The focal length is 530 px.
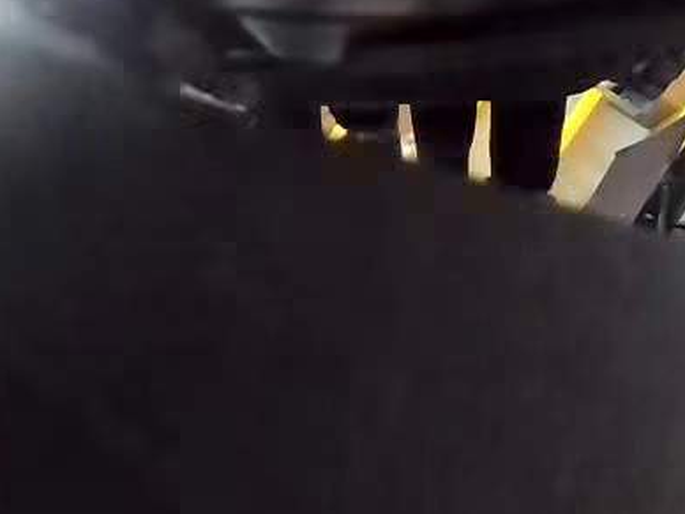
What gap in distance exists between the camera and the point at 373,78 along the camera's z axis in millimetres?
67

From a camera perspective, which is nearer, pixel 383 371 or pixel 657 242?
pixel 383 371

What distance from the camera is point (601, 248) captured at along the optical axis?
0.210ft

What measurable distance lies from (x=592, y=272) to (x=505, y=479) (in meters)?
0.025

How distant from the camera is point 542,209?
0.227 feet

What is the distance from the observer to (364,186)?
0.167 ft

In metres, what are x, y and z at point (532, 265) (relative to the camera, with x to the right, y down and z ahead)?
(0.022, 0.001, 0.060)

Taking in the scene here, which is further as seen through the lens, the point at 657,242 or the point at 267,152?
the point at 657,242

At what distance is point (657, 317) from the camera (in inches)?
2.35

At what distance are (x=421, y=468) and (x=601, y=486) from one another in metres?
0.022

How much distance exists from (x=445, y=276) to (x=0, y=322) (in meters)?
0.043

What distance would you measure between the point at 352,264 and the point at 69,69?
3.4 cm

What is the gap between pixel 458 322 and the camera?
58 mm

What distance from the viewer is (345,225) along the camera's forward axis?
0.049 metres

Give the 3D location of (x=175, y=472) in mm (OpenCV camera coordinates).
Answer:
(-14, 18, 46)

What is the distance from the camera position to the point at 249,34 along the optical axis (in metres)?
0.059

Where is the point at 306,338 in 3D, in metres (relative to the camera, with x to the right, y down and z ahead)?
(-0.003, 0.007, 0.047)

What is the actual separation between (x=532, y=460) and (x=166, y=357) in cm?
3.9

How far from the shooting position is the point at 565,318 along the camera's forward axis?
0.201 ft
